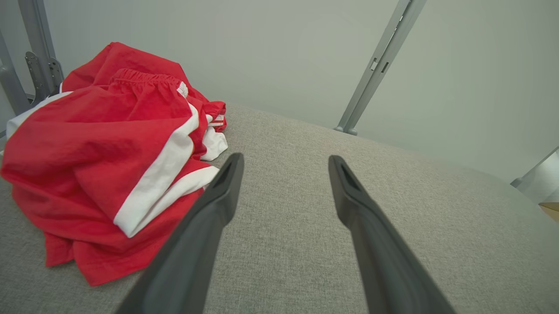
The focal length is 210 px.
### I want the one farther from the camera, point (x=78, y=234) or point (x=253, y=90).
point (x=253, y=90)

### Point (x=504, y=198): how much farther than point (x=180, y=147)?
22.8 cm

### Which has the lower depth value, point (x=353, y=117) or point (x=197, y=127)?
point (x=197, y=127)

### Distance of point (x=429, y=52) from the lens?
61.9 cm

### Estimate the distance that separates point (x=180, y=147) and point (x=253, y=90).
49.3 cm

### need distance point (x=78, y=234) to point (x=353, y=117)
75.8 cm

